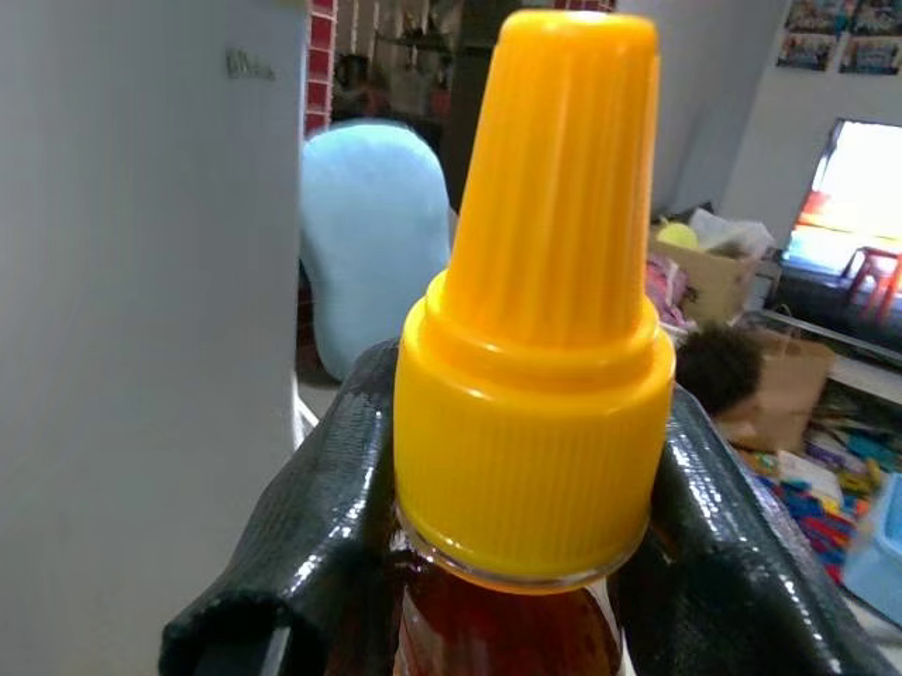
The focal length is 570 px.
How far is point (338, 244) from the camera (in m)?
0.929
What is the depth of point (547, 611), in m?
0.065
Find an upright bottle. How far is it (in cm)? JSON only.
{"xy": [526, 352], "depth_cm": 5.5}
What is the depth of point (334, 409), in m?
0.072
